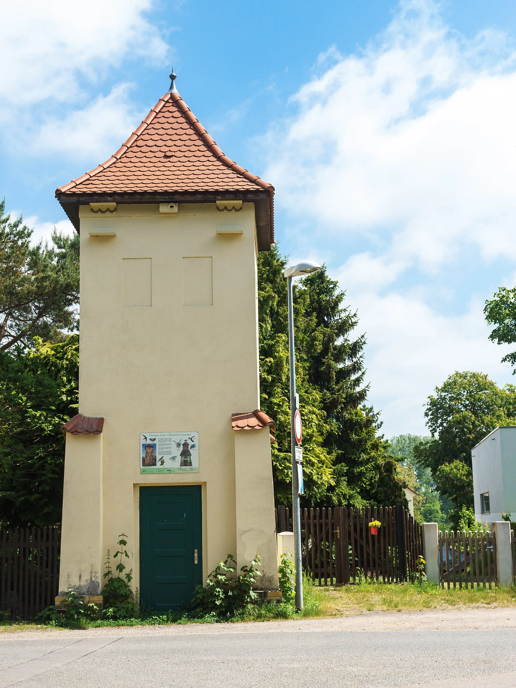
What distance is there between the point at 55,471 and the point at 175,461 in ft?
23.9

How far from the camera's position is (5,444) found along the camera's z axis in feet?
58.1

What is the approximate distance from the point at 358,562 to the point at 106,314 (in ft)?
27.8

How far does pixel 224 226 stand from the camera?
14.2 meters

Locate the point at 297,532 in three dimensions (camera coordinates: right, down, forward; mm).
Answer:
(702, 3337, 12438)

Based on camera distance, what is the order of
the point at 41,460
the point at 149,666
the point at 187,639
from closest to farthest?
the point at 149,666 → the point at 187,639 → the point at 41,460

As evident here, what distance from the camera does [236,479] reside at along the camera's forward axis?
42.4 ft

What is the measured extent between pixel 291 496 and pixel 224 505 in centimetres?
1051

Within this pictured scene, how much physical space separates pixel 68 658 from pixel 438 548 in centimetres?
922

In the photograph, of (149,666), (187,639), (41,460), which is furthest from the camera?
(41,460)

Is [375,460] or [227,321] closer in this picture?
[227,321]

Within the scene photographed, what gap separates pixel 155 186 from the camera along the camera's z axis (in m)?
14.2

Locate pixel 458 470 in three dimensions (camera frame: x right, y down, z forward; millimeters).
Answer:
(13970, 8807, 49000)

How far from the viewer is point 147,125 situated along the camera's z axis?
16125 millimetres

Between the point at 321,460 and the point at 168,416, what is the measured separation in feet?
43.8

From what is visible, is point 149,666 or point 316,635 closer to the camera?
point 149,666

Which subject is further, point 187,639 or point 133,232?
point 133,232

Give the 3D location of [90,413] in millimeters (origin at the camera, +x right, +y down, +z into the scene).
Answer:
(-3186, 1328, 13398)

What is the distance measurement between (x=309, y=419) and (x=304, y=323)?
299 inches

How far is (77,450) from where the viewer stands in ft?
42.4

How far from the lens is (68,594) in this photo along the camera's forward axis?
12375 millimetres

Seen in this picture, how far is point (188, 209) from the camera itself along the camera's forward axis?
559 inches

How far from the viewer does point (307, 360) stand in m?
32.5
